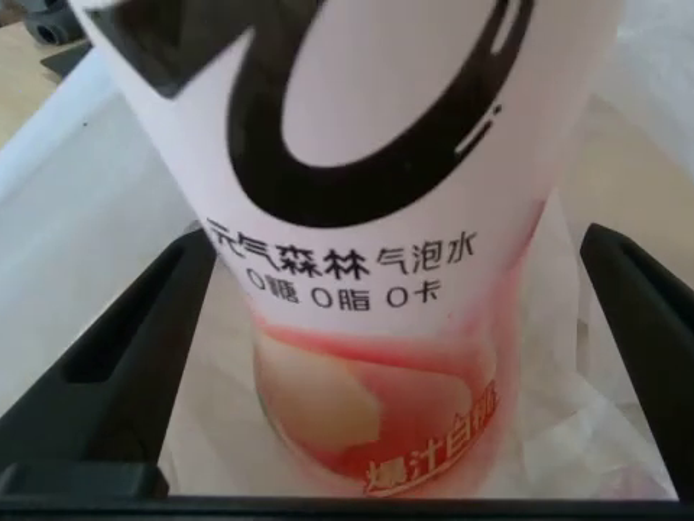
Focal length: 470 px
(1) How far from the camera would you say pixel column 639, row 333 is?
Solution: 0.093m
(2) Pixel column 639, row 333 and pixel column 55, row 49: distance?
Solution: 0.538m
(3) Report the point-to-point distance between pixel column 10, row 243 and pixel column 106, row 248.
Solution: 0.059m
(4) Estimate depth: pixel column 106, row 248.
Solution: 0.264m
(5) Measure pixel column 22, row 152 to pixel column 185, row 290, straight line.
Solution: 0.324m
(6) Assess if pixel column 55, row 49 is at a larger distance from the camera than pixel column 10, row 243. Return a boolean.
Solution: true
